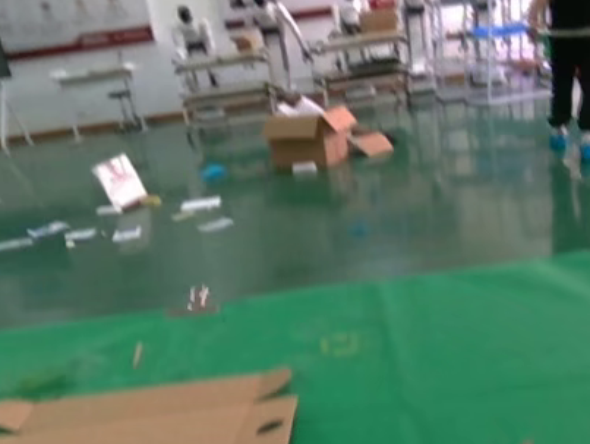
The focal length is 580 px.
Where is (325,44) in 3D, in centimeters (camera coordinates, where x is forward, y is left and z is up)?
(670.3, -36.5, 202.7)

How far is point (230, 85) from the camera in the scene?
685.6cm

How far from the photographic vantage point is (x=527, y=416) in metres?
0.46

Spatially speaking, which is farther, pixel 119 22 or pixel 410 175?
pixel 119 22

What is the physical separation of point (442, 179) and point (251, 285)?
1.85m

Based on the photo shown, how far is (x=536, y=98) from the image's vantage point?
6.13 meters

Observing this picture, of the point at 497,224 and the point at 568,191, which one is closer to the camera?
the point at 497,224

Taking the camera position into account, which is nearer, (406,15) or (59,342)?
(59,342)

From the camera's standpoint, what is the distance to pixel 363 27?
6.76 meters

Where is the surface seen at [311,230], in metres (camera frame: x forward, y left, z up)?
(3.400, -0.100, -0.055)

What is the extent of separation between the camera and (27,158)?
6.55m

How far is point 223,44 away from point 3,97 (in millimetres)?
2474

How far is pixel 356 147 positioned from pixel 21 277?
273.2 cm

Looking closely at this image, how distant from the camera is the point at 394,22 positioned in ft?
22.22

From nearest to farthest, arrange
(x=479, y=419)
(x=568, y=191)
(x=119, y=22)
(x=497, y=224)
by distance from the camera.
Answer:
1. (x=479, y=419)
2. (x=497, y=224)
3. (x=568, y=191)
4. (x=119, y=22)

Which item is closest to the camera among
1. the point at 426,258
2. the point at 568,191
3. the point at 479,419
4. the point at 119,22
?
the point at 479,419

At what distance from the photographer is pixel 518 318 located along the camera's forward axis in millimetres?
616

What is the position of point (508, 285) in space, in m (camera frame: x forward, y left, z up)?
(0.692, -0.267, -0.078)

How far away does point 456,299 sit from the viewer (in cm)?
68.2

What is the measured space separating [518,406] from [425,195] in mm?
3346

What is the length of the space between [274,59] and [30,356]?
651.0 centimetres

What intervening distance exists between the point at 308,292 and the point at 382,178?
139.77 inches

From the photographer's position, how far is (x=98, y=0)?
6346 mm
